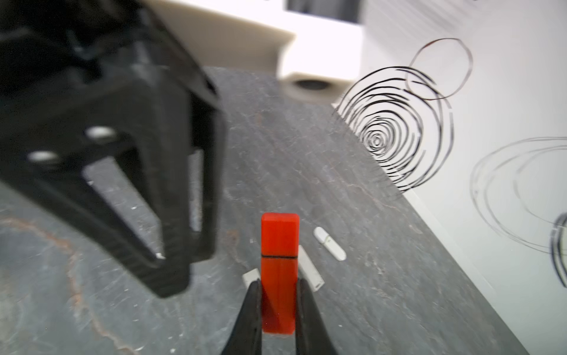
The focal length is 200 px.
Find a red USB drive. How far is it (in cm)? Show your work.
Location: (280, 224)
Edges: (261, 272), (297, 274)
Apparent span = √((297 − 261)² + (274 − 272)²) = 36 px
Real span ≈ 1.6 cm
Distance = focal length × real span / apparent span = 200 × 1.6 / 36 = 8.9 cm
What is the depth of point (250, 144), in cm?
36.8
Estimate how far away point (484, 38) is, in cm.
38.4
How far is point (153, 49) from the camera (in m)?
0.061
